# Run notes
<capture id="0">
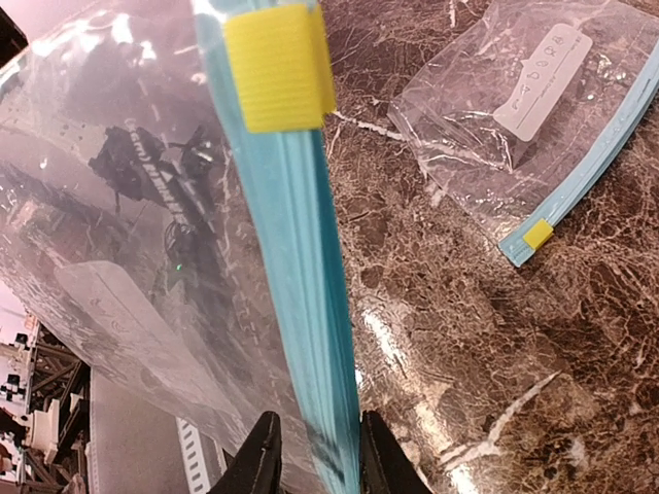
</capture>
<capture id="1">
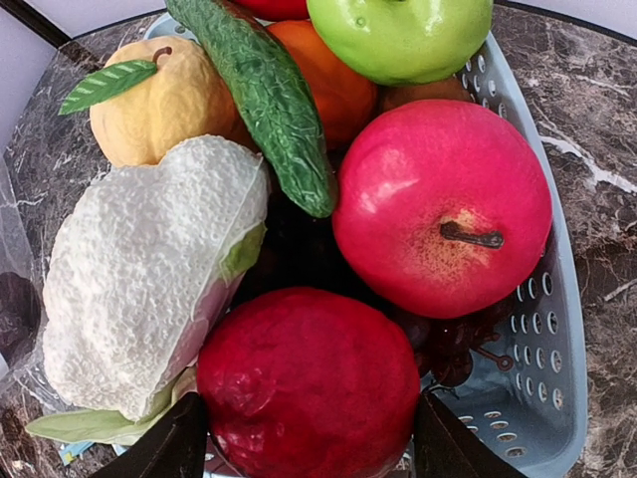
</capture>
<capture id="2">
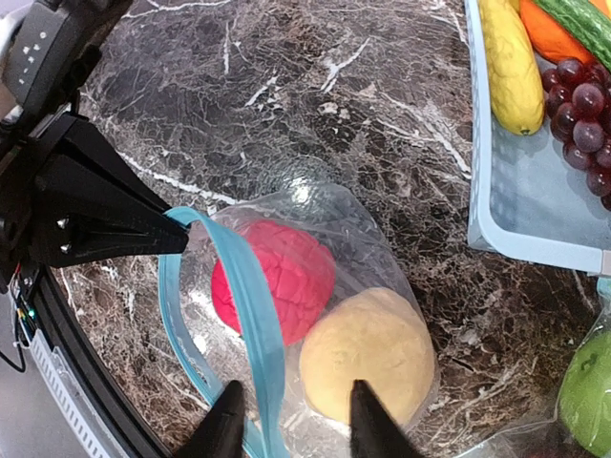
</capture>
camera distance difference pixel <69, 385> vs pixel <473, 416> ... 4.8 inches.
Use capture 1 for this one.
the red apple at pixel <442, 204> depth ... 3.5 inches.
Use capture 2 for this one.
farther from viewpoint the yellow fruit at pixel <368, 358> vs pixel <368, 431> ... The yellow fruit at pixel <368, 358>.
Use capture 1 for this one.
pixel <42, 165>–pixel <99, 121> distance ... 14.3 inches.
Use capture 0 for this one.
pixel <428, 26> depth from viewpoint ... 10.9 inches.
